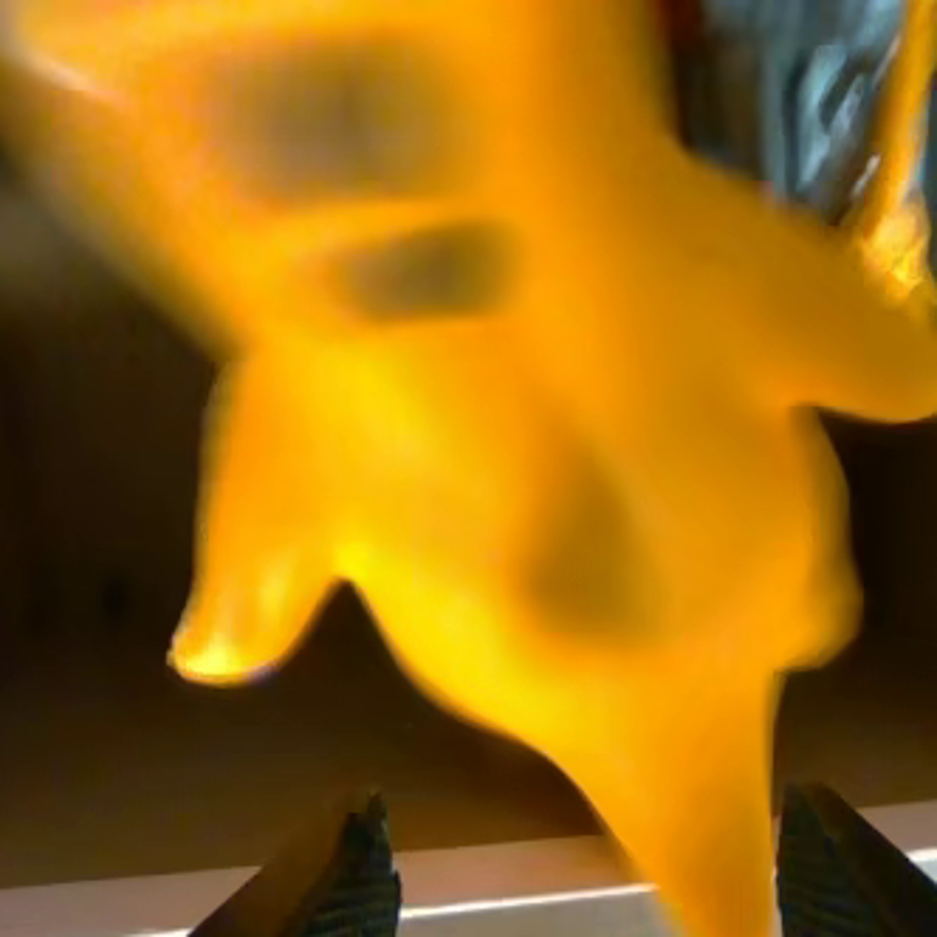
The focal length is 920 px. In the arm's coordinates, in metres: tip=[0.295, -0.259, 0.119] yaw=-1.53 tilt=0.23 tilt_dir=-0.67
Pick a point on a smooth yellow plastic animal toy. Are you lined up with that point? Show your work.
Smooth yellow plastic animal toy: pixel (532, 334)
Where the gripper would land: (555, 704)
Error right in the image ≈ -0.001 m
Error up in the image ≈ 0.047 m
Image right, in the arm's axes = (cos(yaw), sin(yaw)) = (cos(-1.53), sin(-1.53)) = (0.041, -0.999)
Image up, in the arm's axes = (-sin(yaw), cos(yaw)) = (0.999, 0.041)
Move = error right × image right + error up × image up = -0.001 × (0.041, -0.999) + 0.047 × (0.999, 0.041) = (0.047, 0.003) m
Goal = tip + move = (0.295, -0.259) + (0.047, 0.003) = (0.342, -0.256) m
Length of the move = √(0.047² + 0.003²) = 0.047 m
Lined up (within 0.02 m)? 0.047 ≥ 0.02, so no
